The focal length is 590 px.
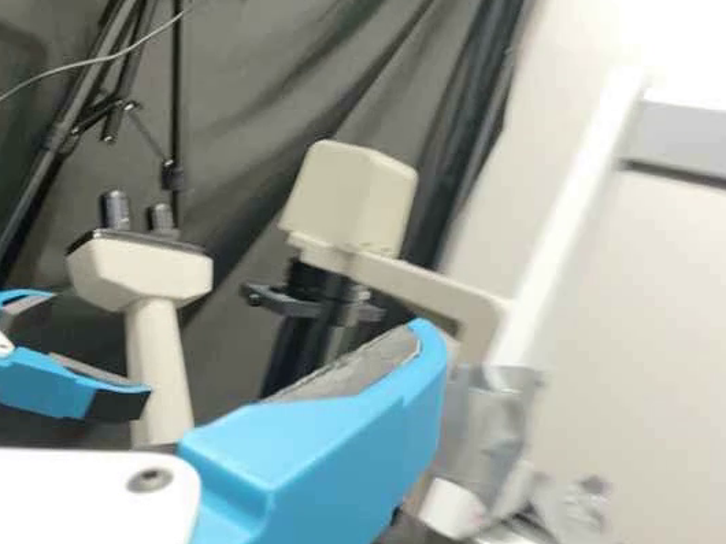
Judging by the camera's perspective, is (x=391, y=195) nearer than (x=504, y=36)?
Yes

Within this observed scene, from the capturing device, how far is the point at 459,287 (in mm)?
358

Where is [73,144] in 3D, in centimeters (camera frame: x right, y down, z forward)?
(-33.0, -14.6, 67.3)

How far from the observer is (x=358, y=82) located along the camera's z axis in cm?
111.0

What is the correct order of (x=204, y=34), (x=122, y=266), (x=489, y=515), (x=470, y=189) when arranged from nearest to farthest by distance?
(x=489, y=515), (x=122, y=266), (x=204, y=34), (x=470, y=189)

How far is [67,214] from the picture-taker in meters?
0.872

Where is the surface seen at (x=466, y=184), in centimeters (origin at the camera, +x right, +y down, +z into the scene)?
(21.2, -18.1, 123.2)

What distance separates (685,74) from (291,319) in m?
0.926

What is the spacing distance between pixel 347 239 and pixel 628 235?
2.642 ft

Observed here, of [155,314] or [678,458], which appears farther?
[678,458]

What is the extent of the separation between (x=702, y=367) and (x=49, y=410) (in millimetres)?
931

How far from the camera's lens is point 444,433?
325mm

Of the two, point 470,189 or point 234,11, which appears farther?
point 470,189

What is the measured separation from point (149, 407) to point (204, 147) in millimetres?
541

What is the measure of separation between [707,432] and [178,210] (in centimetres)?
85.9

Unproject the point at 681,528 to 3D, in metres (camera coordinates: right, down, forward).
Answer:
(0.487, 0.394, 0.951)

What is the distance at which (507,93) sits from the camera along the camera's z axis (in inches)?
47.93

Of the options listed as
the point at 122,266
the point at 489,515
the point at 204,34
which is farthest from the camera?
the point at 204,34

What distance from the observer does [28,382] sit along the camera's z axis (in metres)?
0.397

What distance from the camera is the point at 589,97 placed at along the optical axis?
113.5 centimetres

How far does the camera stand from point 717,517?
925 millimetres

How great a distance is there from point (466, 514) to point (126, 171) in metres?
0.774

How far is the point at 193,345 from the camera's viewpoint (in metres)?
1.129
